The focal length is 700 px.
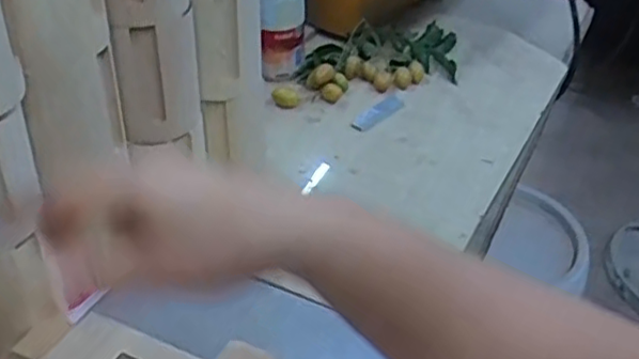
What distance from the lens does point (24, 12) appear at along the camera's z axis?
0.42m

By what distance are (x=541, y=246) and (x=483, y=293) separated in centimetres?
84.1

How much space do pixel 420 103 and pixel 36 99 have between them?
0.46 m

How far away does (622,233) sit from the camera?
1.66m

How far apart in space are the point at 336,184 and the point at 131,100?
23.6cm

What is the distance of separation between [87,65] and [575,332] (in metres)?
0.34

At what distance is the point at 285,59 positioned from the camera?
2.691 feet

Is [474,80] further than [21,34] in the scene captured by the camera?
Yes

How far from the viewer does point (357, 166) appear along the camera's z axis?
2.282 ft

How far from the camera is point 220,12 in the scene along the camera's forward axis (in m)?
0.57

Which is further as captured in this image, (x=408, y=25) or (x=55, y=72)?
(x=408, y=25)

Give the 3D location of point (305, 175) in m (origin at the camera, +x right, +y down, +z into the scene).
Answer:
(-0.014, -0.004, 0.688)

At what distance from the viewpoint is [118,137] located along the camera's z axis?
1.695 feet

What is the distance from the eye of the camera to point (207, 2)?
556 millimetres

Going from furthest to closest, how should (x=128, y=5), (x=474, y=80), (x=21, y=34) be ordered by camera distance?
(x=474, y=80) > (x=128, y=5) > (x=21, y=34)

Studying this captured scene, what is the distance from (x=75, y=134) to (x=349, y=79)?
41.7cm

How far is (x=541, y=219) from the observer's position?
3.651ft

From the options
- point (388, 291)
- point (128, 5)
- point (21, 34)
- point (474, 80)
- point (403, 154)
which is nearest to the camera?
point (388, 291)

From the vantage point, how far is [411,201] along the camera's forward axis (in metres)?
0.68

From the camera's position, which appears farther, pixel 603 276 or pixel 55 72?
pixel 603 276

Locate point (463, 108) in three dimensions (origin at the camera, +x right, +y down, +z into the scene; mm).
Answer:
(164, -81, 795)

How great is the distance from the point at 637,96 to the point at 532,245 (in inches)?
50.29

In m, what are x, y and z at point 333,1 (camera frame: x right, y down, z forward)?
(0.019, -0.234, 0.917)
